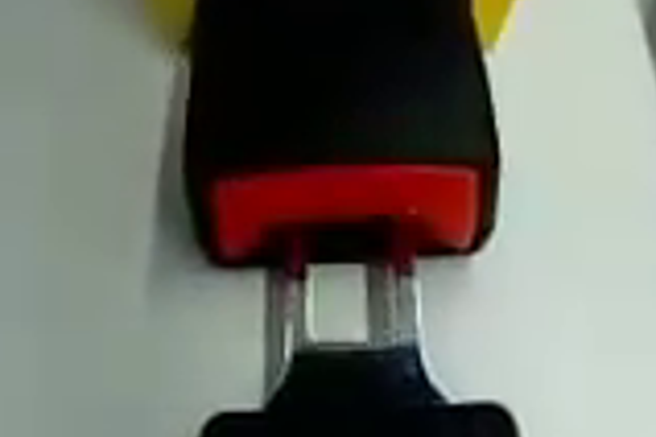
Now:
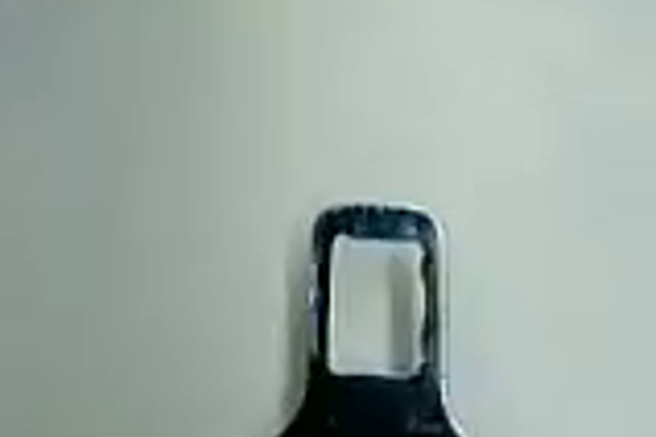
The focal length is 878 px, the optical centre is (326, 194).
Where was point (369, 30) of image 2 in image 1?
out of view
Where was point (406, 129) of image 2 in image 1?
out of view
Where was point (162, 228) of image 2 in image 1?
out of view
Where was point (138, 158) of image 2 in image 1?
out of view
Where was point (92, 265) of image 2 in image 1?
out of view
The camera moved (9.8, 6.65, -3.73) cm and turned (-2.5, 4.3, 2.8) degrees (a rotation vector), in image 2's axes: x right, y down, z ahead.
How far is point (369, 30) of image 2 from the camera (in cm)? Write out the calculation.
In image 1: out of view, so can't triangulate
Depth by eye ≈ 18.4 cm
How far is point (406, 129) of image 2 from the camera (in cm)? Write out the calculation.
In image 1: out of view, so can't triangulate
Depth by eye ≈ 17.2 cm
